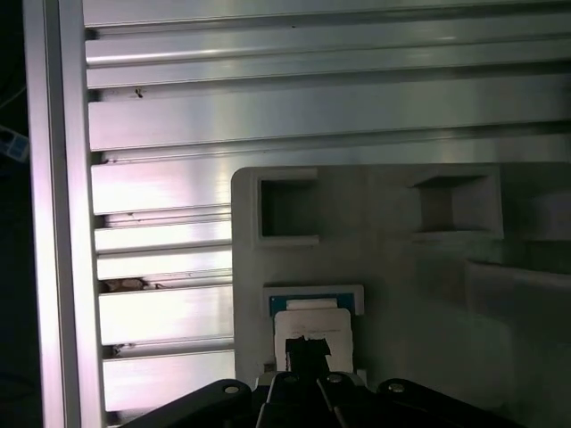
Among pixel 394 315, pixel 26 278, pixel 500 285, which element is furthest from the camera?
pixel 26 278

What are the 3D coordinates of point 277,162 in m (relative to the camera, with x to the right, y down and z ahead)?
(-0.005, -0.035, 0.220)

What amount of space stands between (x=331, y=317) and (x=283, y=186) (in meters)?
0.079

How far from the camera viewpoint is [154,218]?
21.9cm

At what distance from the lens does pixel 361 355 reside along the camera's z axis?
21.1cm

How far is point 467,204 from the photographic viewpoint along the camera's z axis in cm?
19.9

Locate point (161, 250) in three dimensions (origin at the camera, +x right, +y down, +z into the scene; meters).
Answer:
(-0.076, 0.020, 0.217)

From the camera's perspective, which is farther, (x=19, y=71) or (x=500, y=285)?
(x=19, y=71)

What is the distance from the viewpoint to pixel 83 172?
21.7 centimetres

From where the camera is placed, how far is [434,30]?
0.744 ft

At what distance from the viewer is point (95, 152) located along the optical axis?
219 mm

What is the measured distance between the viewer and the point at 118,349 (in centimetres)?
21.5

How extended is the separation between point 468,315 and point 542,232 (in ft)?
0.210

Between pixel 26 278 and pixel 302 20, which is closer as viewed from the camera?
pixel 302 20

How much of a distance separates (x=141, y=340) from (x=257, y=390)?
130 millimetres

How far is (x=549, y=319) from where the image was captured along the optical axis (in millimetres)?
152

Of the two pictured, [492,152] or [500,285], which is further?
[492,152]

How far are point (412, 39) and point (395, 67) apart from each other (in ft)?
0.072

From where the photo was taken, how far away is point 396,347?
0.694 feet

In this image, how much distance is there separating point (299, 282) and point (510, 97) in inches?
7.13

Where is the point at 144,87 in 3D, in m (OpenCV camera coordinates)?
(-0.089, -0.083, 0.222)

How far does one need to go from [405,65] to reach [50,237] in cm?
24.7

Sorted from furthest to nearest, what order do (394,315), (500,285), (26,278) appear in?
1. (26,278)
2. (394,315)
3. (500,285)
